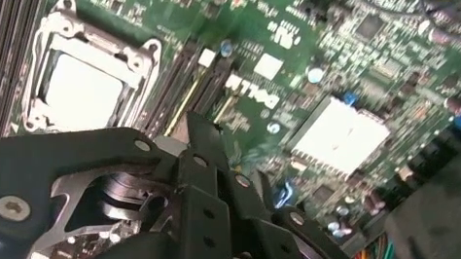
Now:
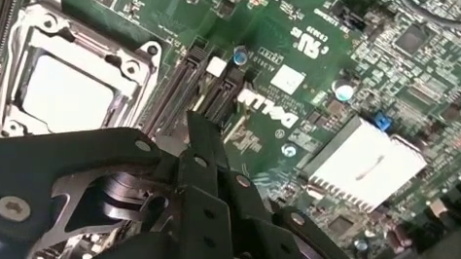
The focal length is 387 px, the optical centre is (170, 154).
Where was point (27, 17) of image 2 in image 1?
[48, 24]
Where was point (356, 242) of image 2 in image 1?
[338, 208]
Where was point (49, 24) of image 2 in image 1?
[66, 29]
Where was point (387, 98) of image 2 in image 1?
[353, 79]
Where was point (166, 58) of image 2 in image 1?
[166, 53]
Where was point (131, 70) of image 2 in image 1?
[136, 65]
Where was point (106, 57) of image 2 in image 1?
[115, 55]
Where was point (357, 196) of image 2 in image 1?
[333, 165]
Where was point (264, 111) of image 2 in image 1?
[249, 95]
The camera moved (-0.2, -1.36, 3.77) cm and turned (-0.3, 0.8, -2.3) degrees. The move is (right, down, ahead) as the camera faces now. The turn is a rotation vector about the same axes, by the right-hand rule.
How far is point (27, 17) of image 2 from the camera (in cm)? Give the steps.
In image 1: (48, 24)
Lens distortion: small
Without the rotation = (48, 24) rotated by (0.3, -0.8, 2.3) degrees = (47, 16)
Disparity in x = 47 - 27 = 20 px
Pixels from centre = 47 - 170 = -123 px
Depth = (focal length * move right - pixels from centre * move ahead) / disparity = (387 * (-0.2) - (-123) * 3.77) / 20 = (-77.4 - (-463.71)) / 20 = 386.31 / 20 = 19.3 cm
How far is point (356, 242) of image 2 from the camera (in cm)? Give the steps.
In image 1: (338, 208)
Lens distortion: small
Without the rotation = (338, 208) rotated by (0.3, -0.8, 2.3) degrees = (329, 212)
Disparity in y = 212 - 242 = -30 px
Pixels from centre = 212 - 154 = 58 px
Depth = (focal length * move down - pixels from centre * move ahead) / disparity = (387 * (-1.36) - 58 * 3.77) / (-30) = (-526.32 - 218.66) / (-30) = -744.98 / (-30) = 24.8 cm
